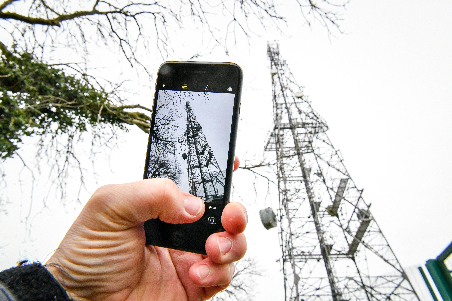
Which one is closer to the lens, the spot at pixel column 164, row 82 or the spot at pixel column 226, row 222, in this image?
spot at pixel column 226, row 222

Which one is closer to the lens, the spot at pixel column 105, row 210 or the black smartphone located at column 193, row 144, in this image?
spot at pixel column 105, row 210

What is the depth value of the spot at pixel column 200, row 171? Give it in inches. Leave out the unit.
7.0

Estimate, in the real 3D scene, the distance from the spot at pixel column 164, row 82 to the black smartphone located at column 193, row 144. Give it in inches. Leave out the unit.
2.2

